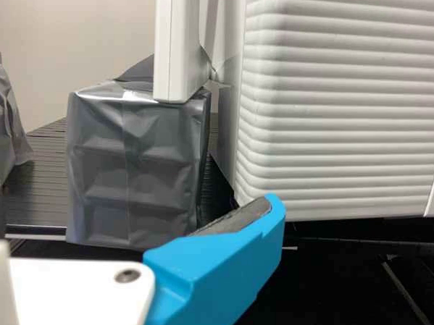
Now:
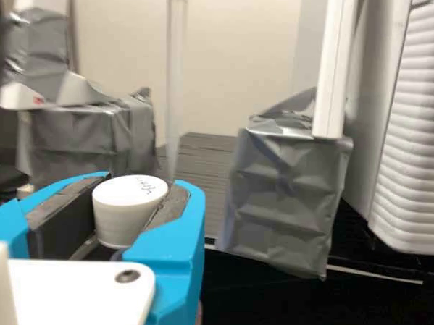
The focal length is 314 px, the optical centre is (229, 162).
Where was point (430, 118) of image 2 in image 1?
[271, 73]
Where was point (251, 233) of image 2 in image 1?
[105, 219]
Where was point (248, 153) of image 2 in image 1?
[83, 123]
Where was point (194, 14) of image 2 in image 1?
out of view
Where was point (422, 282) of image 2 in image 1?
[296, 248]
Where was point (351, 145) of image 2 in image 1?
[200, 109]
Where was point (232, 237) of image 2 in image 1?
[83, 225]
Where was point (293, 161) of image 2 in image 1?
[140, 131]
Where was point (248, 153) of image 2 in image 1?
[84, 124]
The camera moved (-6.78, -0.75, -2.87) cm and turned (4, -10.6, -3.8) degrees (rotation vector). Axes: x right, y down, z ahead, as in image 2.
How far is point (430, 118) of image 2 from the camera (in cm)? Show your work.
Match in image 1: (271, 73)
Lens distortion: small
With the camera's turn undone = (271, 73) rotated by (-4, 10.6, 3.8) degrees = (336, 98)
Parallax in x = 336 − 430 = -94 px
Pixels from centre = 336 − 229 = 107 px
Depth = (focal length × move right − pixels from centre × move ahead) / parallax = (314 × (-6.78) − 107 × (-2.87)) / (-94) = (-2128.92 − (-307.09)) / (-94) = -1821.83 / (-94) = 19.4 cm
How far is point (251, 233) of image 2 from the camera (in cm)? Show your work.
Match in image 1: (105, 219)
Lens distortion: small
With the camera's turn undone = (105, 219) rotated by (-4, 10.6, 3.8) degrees = (163, 232)
Parallax in x = 163 − 251 = -88 px
Pixels from centre = 163 − 229 = -66 px
Depth = (focal length × move right − pixels from centre × move ahead) / parallax = (314 × (-6.78) − (-66) × (-2.87)) / (-88) = (-2128.92 − 189.42) / (-88) = -2318.34 / (-88) = 26.3 cm
